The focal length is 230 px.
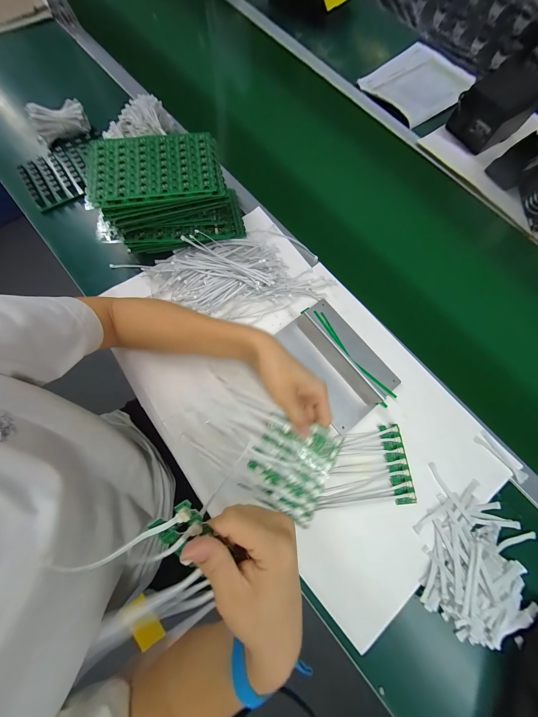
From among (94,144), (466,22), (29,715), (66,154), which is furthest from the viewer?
(466,22)

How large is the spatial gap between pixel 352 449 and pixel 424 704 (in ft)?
1.06

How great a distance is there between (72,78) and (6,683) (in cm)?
155.1

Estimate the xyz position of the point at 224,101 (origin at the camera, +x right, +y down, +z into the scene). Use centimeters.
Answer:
(-18.1, -105.1, 92.7)

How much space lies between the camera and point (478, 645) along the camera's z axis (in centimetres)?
30.9

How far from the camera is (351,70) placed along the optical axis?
0.66 m

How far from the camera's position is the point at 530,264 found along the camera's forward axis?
55.0 centimetres

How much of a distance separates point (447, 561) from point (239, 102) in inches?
58.88

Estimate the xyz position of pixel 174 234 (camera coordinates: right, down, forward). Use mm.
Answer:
(-166, -219, 401)

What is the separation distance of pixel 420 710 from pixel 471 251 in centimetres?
89.2

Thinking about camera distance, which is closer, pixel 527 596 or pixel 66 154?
pixel 527 596

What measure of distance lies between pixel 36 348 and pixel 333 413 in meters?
0.39

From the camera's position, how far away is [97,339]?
12.12 inches

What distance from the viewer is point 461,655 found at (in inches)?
12.02

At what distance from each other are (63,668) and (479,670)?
48.3 centimetres

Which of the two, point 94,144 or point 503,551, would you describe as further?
point 94,144

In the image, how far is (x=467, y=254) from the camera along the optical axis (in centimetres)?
62.6

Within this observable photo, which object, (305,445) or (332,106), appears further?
(332,106)

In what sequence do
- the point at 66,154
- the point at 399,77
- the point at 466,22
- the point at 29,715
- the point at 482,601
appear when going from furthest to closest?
the point at 466,22 > the point at 399,77 > the point at 66,154 > the point at 482,601 > the point at 29,715

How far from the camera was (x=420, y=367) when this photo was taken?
0.39 metres

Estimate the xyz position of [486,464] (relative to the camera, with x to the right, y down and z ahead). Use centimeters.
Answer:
(35.1, 17.1, 36.7)

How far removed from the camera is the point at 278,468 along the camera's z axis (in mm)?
273

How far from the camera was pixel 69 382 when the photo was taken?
448 millimetres
